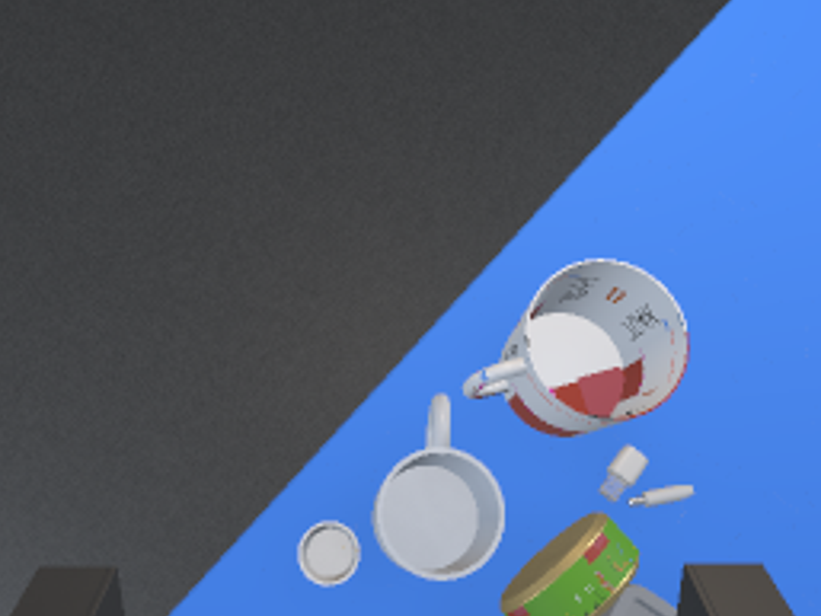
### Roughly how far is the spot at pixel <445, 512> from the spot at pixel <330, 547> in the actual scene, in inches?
3 inches

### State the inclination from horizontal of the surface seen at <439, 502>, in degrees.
0°

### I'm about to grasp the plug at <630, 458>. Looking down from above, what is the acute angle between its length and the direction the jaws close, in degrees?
51°

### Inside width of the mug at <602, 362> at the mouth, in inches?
4 inches

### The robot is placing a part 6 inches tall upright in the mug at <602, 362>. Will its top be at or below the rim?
No

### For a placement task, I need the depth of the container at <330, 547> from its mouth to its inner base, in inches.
1 inch

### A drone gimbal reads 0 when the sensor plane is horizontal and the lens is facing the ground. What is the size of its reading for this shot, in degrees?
16°

